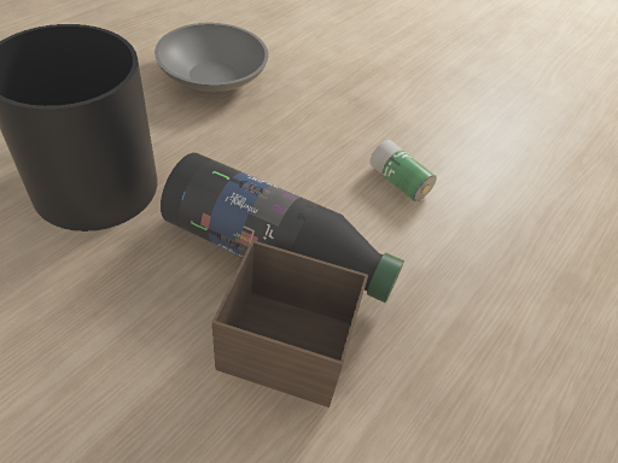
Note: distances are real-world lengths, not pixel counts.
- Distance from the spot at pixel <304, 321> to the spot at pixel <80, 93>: 0.23 m
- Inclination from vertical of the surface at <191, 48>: 53°
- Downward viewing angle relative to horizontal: 49°
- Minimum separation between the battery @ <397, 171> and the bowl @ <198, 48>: 0.13 m
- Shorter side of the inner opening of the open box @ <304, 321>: 0.06 m
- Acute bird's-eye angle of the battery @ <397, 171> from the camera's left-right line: 50°
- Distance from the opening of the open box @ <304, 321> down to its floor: 0.05 m
